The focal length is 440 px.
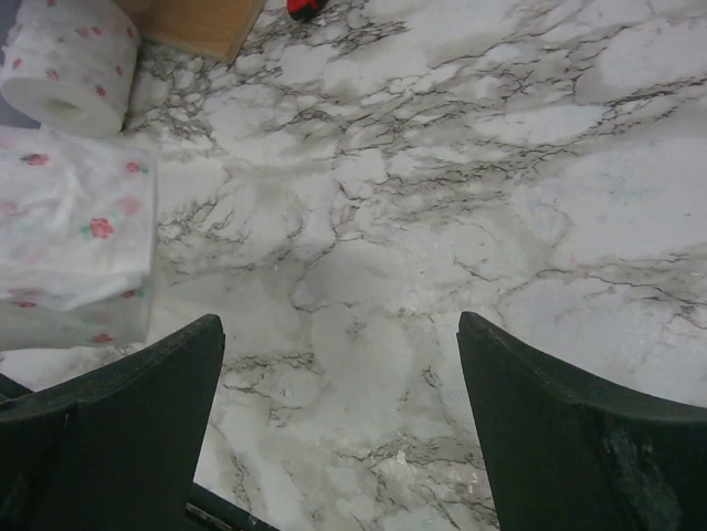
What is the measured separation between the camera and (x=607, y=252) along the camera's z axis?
0.235 meters

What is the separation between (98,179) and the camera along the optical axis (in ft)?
0.629

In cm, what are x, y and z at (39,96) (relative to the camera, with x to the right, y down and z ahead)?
(-31.7, -17.1, 42.8)

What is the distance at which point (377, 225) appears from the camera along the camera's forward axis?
12.12 inches

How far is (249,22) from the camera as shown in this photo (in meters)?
0.424

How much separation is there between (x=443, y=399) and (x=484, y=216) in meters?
0.116

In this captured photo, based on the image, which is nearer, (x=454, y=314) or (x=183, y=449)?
(x=183, y=449)

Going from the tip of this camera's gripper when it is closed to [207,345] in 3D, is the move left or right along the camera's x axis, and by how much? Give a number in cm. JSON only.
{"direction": "left", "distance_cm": 4.0}

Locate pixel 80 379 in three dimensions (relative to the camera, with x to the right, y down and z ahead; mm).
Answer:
(-59, 24, 92)

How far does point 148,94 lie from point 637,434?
55.7 cm

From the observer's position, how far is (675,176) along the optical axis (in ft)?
0.751

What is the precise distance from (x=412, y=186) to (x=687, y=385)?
7.51 inches

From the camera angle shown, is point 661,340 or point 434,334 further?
point 434,334

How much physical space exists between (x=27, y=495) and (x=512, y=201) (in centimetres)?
26.0

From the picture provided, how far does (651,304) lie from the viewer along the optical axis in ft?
0.723

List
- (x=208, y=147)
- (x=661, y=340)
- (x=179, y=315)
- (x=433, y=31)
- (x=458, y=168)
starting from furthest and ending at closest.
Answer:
(x=208, y=147)
(x=179, y=315)
(x=433, y=31)
(x=458, y=168)
(x=661, y=340)

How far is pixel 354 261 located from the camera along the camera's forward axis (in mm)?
309

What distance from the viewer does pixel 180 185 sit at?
42.3 centimetres

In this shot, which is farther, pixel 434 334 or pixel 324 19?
pixel 324 19

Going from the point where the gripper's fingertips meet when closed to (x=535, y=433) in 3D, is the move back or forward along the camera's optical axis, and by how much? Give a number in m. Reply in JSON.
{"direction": "back", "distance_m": 0.062}

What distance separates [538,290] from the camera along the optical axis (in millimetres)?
248

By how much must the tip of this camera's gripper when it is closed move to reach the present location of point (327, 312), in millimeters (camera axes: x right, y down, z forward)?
(-15, 12, 161)

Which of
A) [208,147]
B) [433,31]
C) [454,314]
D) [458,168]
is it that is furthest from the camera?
[208,147]

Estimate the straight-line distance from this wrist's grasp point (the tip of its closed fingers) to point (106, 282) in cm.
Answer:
10.7

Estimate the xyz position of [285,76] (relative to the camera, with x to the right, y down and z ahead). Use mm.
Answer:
(-64, -172, 389)

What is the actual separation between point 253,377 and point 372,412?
102mm

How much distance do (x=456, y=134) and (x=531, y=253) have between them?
3.88 inches
